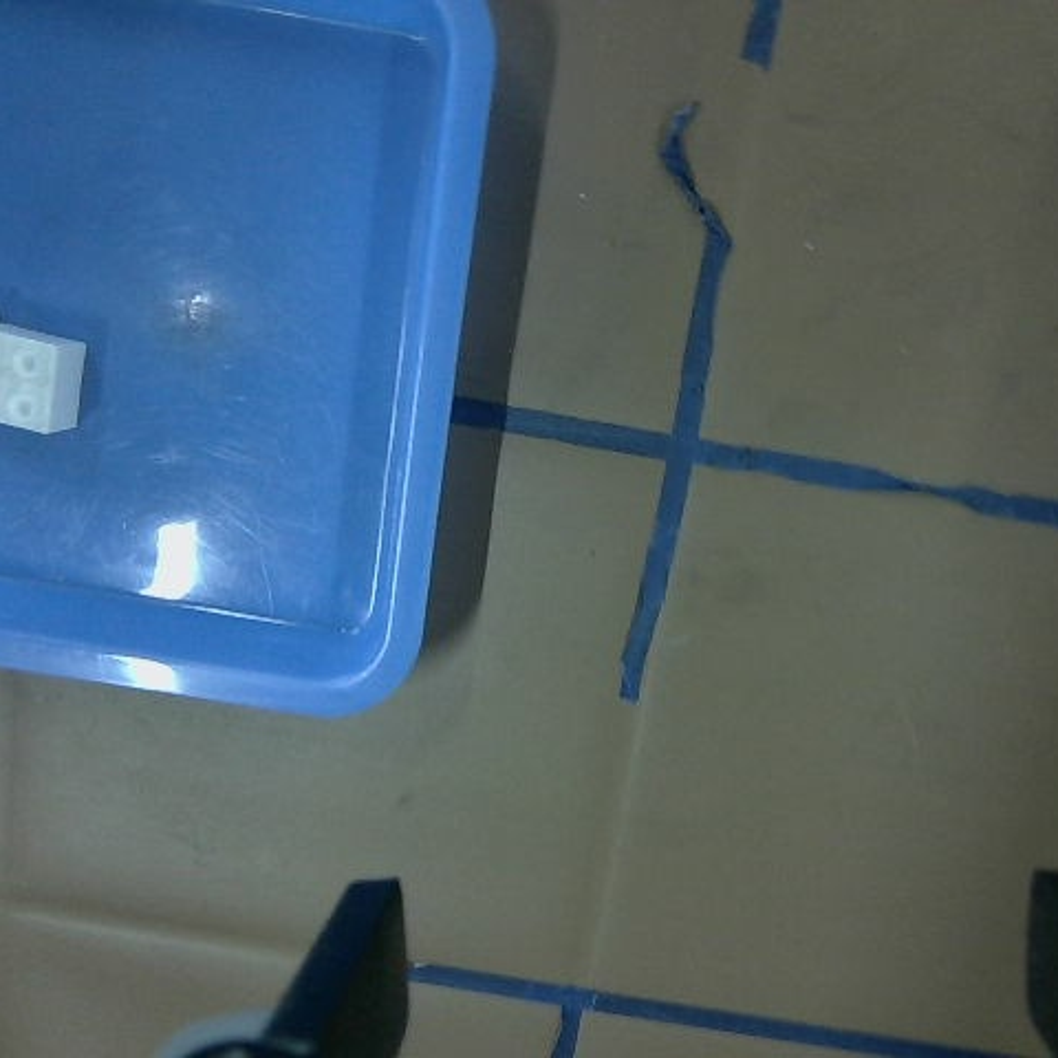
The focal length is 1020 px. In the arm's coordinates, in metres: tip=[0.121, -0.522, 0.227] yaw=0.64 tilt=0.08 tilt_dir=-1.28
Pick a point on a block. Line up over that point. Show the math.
Block: at (20, 373)
Spot straight below the gripper: (684, 582)
Offset right in the picture: about -0.230 m
Offset up in the picture: about 0.083 m
Picture right, in the arm's axes = (cos(yaw), sin(yaw)) = (cos(0.64), sin(0.64)) = (0.802, 0.597)
Picture up, in the arm's axes = (-sin(yaw), cos(yaw)) = (-0.597, 0.802)
Move = offset right * picture right + offset up * picture up = -0.230 * (0.802, 0.597) + 0.083 * (-0.597, 0.802) = (-0.234, -0.071) m
Target = tip + move = (0.121, -0.522) + (-0.234, -0.071) = (-0.113, -0.593) m
Length of the move = sqrt((-0.234)^2 + (-0.071)^2) = 0.245 m
Already lined up (within 0.02 m)? 0.245 >= 0.02, so no
